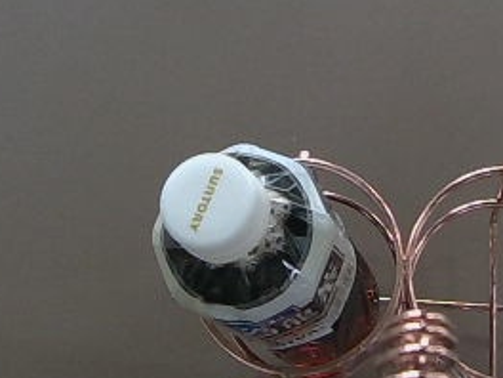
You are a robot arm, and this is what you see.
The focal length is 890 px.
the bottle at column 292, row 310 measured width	6 cm
